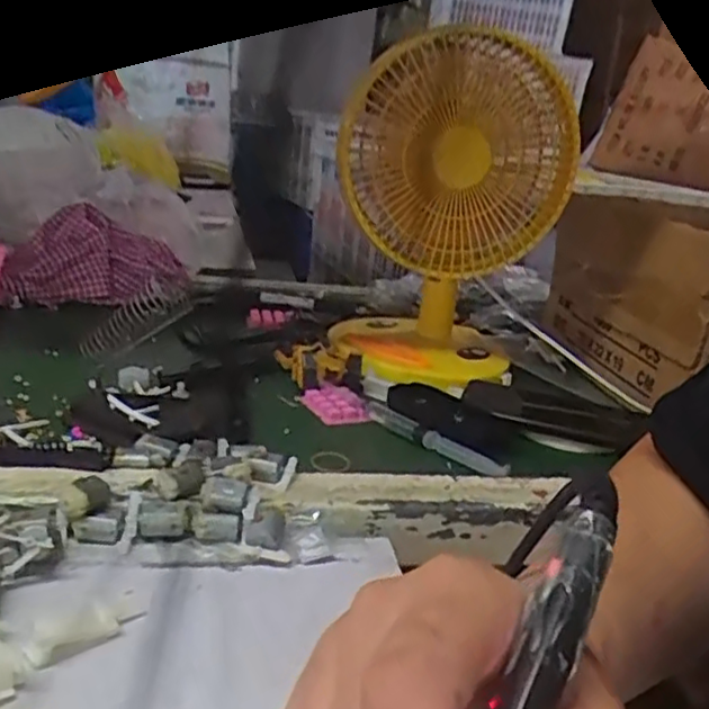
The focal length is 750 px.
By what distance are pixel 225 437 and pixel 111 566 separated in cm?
15.6

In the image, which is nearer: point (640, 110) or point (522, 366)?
point (522, 366)

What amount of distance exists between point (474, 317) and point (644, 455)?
20.23 inches

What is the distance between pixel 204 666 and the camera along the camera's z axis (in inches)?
14.28

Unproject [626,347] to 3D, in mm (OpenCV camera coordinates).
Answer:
(266, -7, 738)

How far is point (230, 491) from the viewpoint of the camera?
458 millimetres

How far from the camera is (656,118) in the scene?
1695mm

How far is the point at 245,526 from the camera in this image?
450 mm

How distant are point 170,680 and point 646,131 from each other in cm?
167.6

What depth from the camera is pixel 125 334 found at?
21.77 inches

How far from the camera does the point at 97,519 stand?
441mm

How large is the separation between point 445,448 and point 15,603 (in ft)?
1.048

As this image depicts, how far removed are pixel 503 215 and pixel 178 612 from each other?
47.5 centimetres

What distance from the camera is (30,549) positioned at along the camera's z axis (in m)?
0.398

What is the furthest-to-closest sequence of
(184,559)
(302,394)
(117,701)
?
(302,394) > (184,559) > (117,701)

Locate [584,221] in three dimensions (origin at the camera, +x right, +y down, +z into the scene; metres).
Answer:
(0.270, -0.156, 0.884)

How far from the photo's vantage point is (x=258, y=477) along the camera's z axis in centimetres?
49.4

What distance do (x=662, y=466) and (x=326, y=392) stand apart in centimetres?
32.6

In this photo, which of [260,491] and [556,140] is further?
[556,140]

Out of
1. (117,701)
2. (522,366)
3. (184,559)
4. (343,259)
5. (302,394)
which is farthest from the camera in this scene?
(343,259)

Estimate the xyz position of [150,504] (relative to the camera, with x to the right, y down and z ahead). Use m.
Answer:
(-0.124, 0.091, 0.459)

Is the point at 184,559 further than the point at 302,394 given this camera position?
No

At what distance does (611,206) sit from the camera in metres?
0.831
